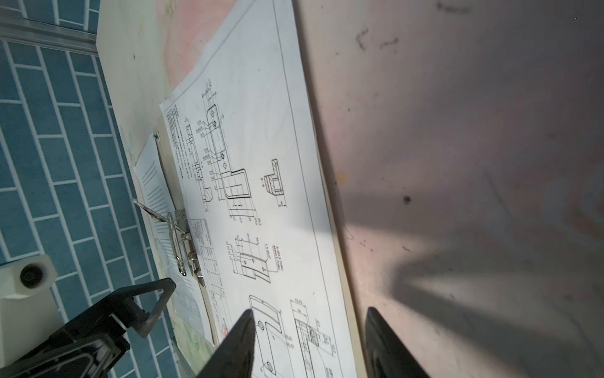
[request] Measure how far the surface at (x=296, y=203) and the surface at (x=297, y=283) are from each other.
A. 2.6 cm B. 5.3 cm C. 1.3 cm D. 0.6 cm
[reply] B.
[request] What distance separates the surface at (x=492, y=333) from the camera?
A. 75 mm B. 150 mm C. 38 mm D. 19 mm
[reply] A.
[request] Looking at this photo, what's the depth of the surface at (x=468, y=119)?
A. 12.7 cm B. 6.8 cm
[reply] B.
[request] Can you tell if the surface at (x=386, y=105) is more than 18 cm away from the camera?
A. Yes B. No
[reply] B.
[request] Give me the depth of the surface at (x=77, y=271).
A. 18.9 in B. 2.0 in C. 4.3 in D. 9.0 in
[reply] A.
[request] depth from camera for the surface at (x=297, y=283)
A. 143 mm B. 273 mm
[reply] A.
